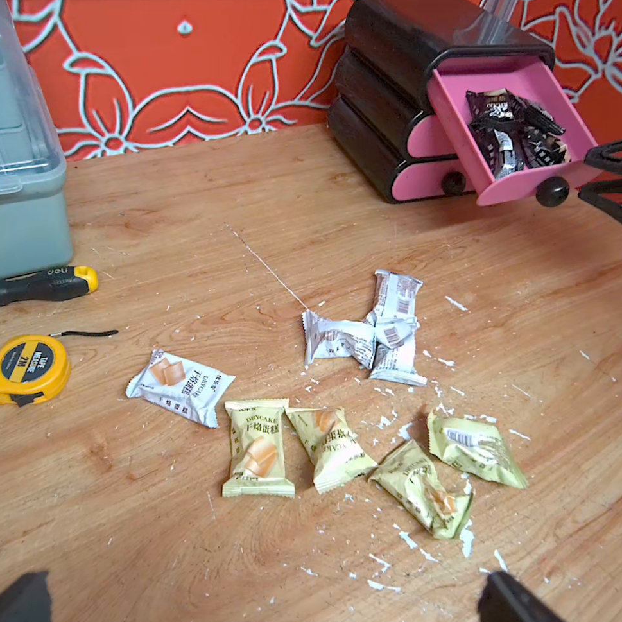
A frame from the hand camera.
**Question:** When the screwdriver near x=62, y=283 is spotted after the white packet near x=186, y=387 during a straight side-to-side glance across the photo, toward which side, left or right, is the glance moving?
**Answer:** Left

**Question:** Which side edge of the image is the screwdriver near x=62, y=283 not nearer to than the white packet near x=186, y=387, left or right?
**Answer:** Right

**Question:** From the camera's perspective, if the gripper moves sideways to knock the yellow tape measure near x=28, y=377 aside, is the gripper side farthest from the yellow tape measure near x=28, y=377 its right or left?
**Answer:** Right

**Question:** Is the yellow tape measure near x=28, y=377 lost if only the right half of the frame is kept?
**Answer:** Yes

